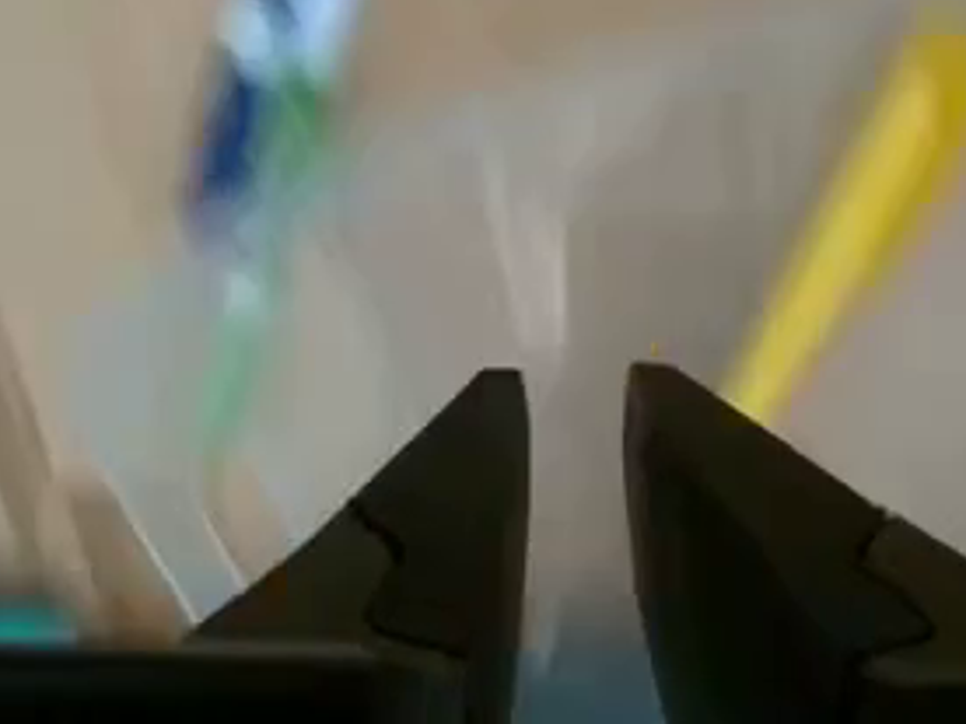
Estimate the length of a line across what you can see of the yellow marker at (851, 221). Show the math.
Physical size ≈ 1.7 cm
Opposite edges: (820, 204), (896, 246)
Apparent size = √((896 - 820)² + (246 - 204)²) = 87 px
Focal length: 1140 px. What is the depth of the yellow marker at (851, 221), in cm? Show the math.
Depth = focal length × physical size / apparent size = 1140 × 1.7 / 87 = 22.3 cm
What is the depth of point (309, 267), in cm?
25.0
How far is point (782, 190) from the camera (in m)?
0.219
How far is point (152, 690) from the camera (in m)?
0.035
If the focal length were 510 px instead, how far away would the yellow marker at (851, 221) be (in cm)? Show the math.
Depth = focal length × physical size / apparent size = 510 × 1.7 / 87 = 10.0 cm
